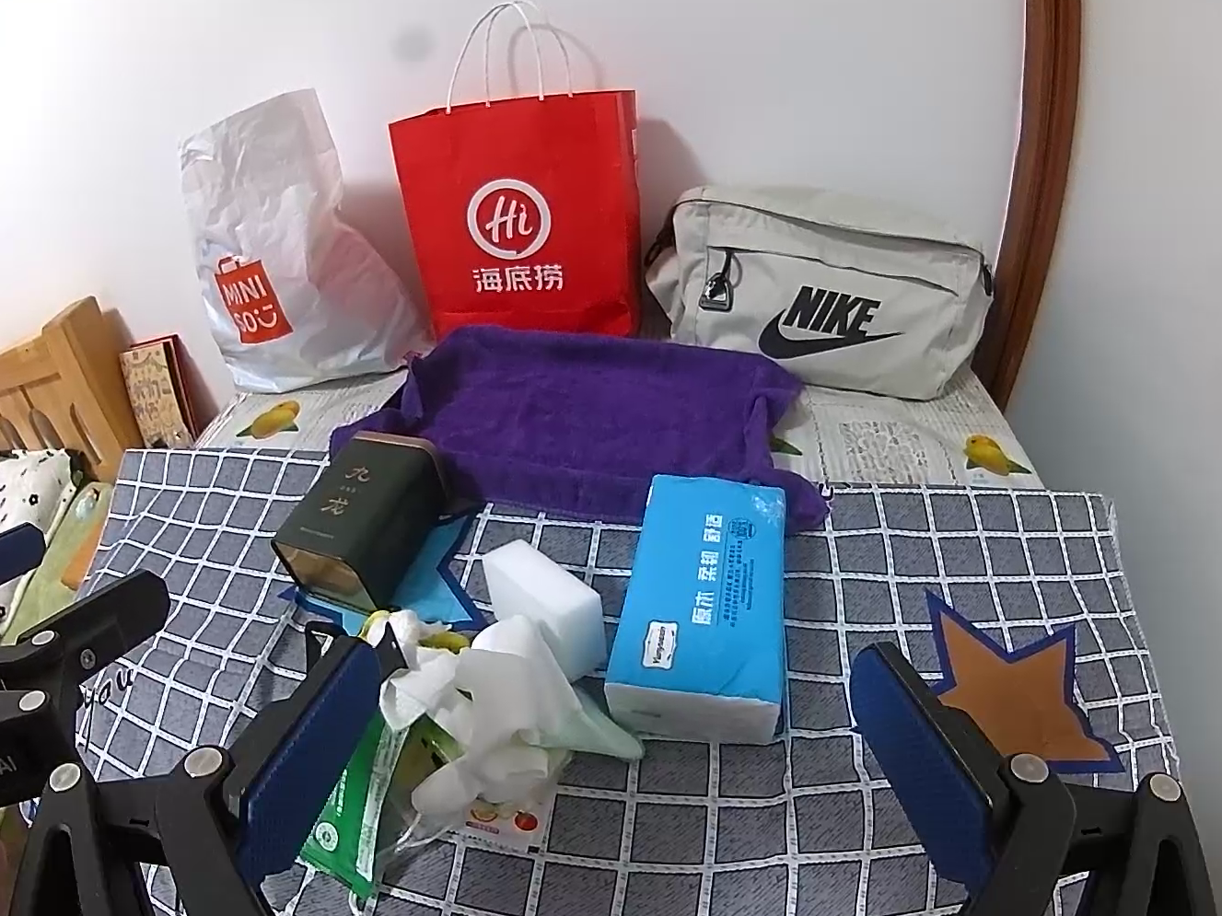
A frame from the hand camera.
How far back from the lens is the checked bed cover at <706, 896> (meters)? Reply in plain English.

It's roughly 0.217 m from the lens.

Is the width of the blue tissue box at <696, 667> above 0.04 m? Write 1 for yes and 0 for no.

1

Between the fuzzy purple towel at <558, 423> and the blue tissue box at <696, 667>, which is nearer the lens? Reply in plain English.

The blue tissue box, by the look of it.

